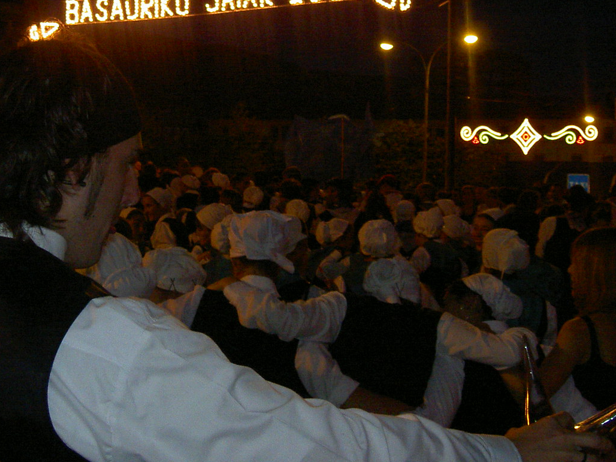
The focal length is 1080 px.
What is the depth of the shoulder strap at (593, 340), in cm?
285.0
